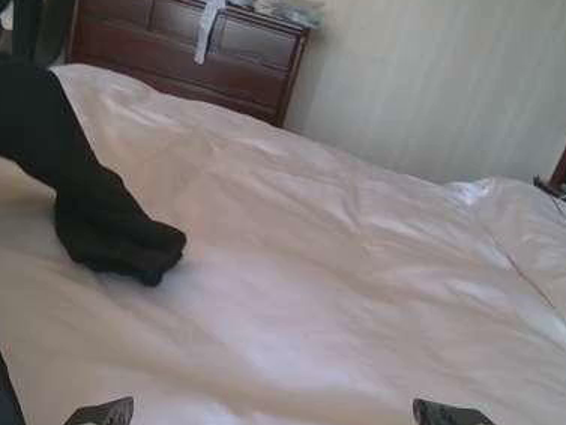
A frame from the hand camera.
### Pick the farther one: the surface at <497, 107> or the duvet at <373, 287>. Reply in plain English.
Checking the surface at <497, 107> against the duvet at <373, 287>, the farther from the camera turns out to be the surface at <497, 107>.

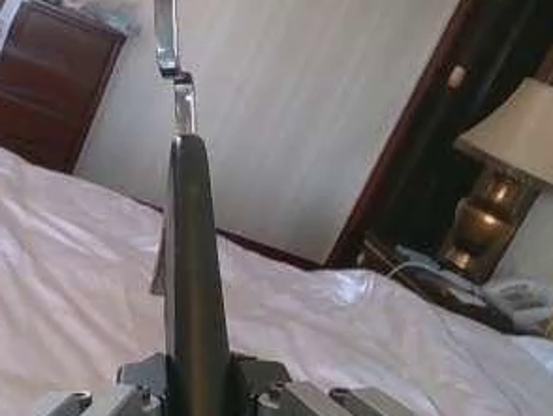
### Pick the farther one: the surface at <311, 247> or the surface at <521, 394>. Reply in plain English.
Checking the surface at <311, 247> against the surface at <521, 394>, the farther from the camera turns out to be the surface at <311, 247>.

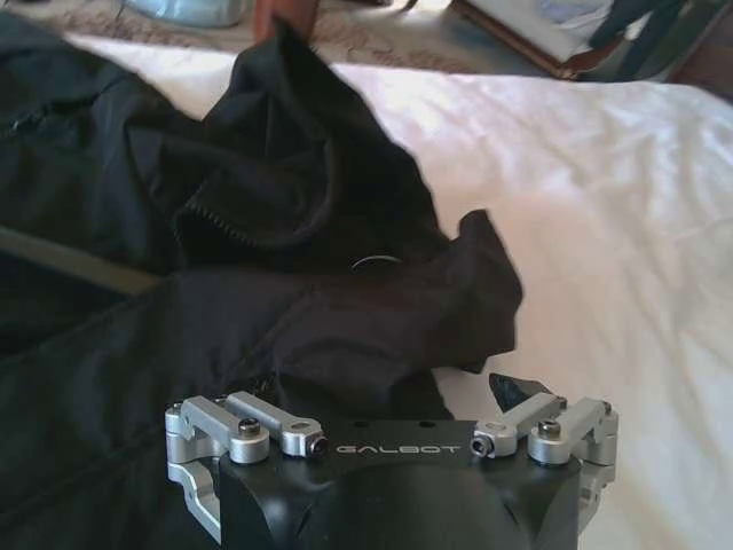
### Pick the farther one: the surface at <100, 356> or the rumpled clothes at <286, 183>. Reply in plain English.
Checking the surface at <100, 356> against the rumpled clothes at <286, 183>, the farther from the camera turns out to be the rumpled clothes at <286, 183>.

